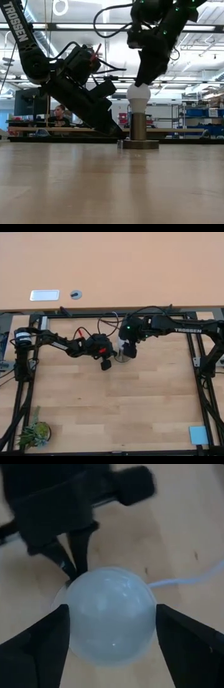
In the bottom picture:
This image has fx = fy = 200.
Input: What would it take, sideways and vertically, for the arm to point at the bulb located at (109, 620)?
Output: The alignment correction needed for the bulb located at (109, 620) in the gripper's frame is 0.1 cm left and 0.5 cm down.
